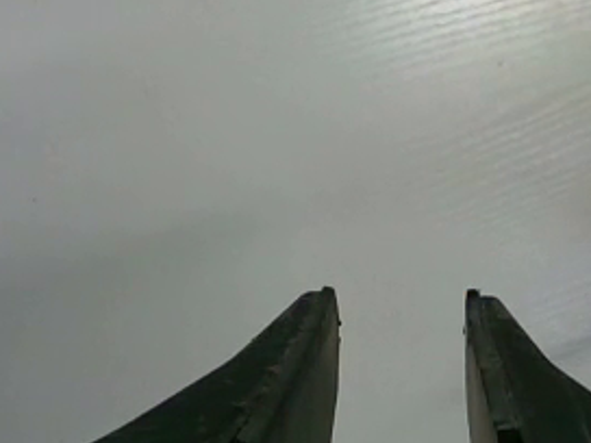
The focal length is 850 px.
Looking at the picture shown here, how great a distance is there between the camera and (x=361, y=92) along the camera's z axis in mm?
344

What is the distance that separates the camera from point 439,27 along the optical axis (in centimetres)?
34.0

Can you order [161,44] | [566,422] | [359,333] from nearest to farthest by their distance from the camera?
[566,422] < [161,44] < [359,333]

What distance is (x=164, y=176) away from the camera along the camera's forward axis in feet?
1.14

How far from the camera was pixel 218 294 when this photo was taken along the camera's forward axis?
14.11 inches

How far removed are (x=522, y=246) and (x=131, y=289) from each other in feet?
0.53

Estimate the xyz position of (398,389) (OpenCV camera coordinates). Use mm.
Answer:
(45, 73, 369)

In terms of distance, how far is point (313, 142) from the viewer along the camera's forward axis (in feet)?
1.14

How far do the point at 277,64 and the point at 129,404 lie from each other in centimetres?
15.2

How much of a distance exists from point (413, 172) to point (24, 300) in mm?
163

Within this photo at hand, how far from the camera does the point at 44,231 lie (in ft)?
1.15

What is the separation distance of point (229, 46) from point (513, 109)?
0.12 metres

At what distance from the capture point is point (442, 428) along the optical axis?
0.37 metres

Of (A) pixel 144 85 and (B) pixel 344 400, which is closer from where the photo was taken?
(A) pixel 144 85

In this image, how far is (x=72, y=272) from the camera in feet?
1.17

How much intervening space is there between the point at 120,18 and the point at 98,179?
0.06m

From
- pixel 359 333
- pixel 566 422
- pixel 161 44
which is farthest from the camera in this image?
pixel 359 333

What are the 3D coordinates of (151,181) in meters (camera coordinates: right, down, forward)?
(-0.056, -0.016, 0.349)

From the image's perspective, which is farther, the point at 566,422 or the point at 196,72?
the point at 196,72

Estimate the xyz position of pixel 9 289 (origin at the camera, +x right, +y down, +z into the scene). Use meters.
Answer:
(-0.110, 0.027, 0.356)

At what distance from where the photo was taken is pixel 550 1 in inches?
13.33

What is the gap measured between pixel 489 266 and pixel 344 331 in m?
0.07
